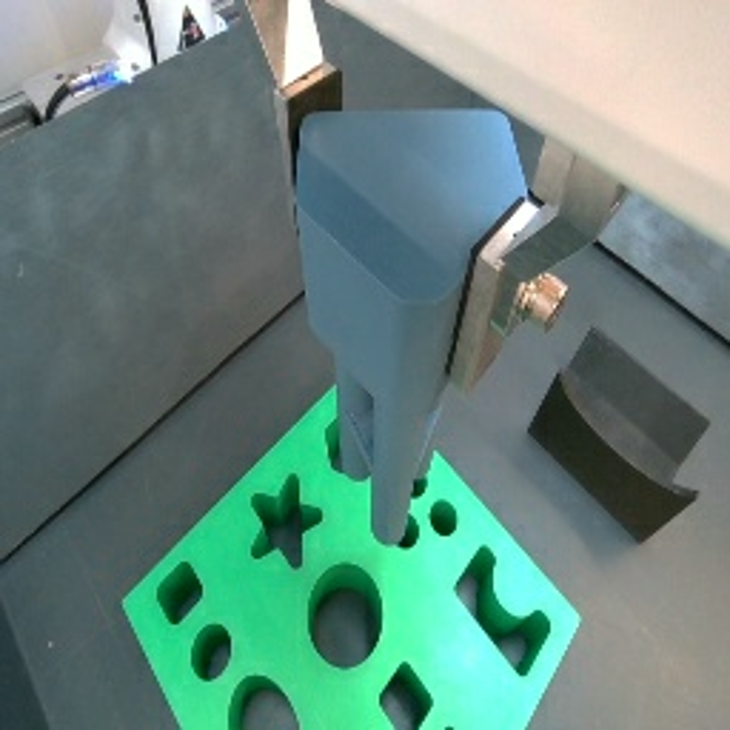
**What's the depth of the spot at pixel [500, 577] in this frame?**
324 millimetres

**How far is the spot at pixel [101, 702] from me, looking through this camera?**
323 millimetres

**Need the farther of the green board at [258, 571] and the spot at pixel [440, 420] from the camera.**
The spot at pixel [440, 420]

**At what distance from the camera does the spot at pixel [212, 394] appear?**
443 millimetres

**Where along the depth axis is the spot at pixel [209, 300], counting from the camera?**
434 millimetres

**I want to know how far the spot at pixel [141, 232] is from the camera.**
374 millimetres

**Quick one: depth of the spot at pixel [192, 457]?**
411 millimetres

